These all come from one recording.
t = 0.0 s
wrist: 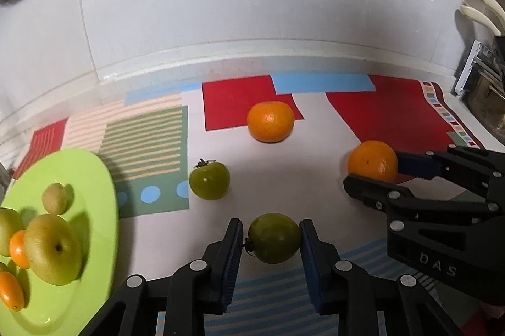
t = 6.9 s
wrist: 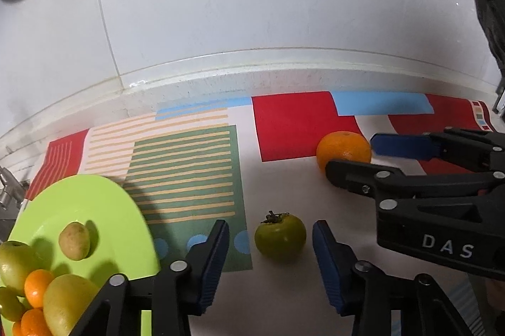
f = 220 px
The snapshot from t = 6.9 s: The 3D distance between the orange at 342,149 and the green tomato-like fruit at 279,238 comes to 7.6 centimetres.
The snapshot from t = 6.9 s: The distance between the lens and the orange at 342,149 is 14.7 centimetres.
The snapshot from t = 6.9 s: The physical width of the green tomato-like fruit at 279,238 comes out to 2.8 centimetres.
